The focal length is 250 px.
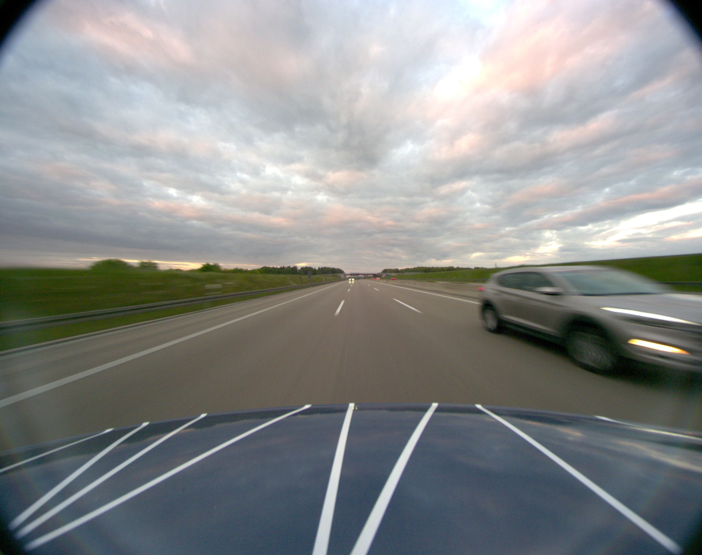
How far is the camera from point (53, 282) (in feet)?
36.0

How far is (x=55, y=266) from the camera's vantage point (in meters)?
12.4

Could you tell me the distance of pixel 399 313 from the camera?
10955 millimetres

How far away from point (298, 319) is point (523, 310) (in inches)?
307

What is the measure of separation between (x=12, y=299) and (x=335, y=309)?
12288 mm

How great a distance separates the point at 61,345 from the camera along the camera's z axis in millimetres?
6929

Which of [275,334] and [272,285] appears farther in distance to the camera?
[272,285]

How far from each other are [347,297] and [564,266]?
37.7m

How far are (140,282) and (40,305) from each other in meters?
5.22

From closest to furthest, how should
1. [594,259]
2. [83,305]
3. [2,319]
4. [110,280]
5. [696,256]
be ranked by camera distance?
[2,319] → [83,305] → [110,280] → [696,256] → [594,259]

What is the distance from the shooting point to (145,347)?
651cm

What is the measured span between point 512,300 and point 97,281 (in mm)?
18100

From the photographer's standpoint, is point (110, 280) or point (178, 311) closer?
point (178, 311)

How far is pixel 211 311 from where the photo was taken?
45.0 ft

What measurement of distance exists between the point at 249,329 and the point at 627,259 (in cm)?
4360

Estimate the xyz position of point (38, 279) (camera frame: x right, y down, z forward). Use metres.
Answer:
(-13.61, -0.04, 10.69)

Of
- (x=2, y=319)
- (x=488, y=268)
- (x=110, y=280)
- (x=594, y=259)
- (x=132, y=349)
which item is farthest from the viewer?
(x=488, y=268)

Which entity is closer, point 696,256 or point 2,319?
point 2,319

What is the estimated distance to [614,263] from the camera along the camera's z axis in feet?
103

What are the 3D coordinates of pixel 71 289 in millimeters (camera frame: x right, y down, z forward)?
(-12718, 402, 11142)

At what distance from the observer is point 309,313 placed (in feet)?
38.7

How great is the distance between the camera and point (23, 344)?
714 centimetres

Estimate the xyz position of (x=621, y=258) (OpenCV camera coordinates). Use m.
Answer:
(34.55, -2.76, 31.67)
